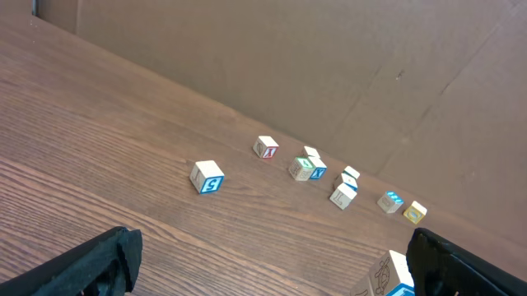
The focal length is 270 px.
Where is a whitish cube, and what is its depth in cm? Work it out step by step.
Location: (302, 168)
Endpoints: (295, 178), (308, 159)
Size in the image = √((308 − 295)² + (178 − 159)²) = 23 px
Real size ≈ 4.3 cm
Depth = focal length × real size / size in the image = 270 × 4.3 / 23 = 50.5 cm
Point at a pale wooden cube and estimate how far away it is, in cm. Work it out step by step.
Location: (207, 176)
Endpoints: (196, 162), (216, 190)
Size in the image = √((216 − 196)² + (190 − 162)²) = 34 px
Real size ≈ 4.6 cm
Depth = focal length × real size / size in the image = 270 × 4.6 / 34 = 36.5 cm
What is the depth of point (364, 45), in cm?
53.6
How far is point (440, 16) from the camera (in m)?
0.50
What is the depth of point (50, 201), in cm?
25.4
